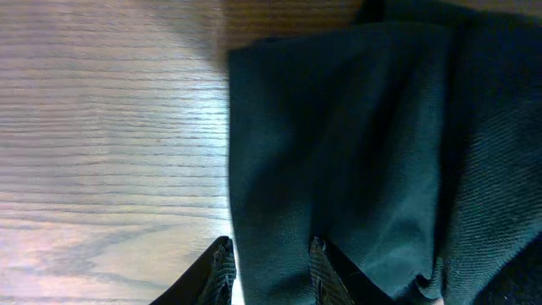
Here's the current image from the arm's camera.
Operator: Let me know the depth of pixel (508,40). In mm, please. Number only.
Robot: 98
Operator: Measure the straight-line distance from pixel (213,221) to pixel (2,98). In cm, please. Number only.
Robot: 12.8
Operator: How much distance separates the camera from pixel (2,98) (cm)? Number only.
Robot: 13.6
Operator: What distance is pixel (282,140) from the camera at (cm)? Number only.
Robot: 12.5
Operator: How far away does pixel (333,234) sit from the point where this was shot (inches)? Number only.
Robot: 4.6
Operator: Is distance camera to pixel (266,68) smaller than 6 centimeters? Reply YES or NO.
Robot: NO
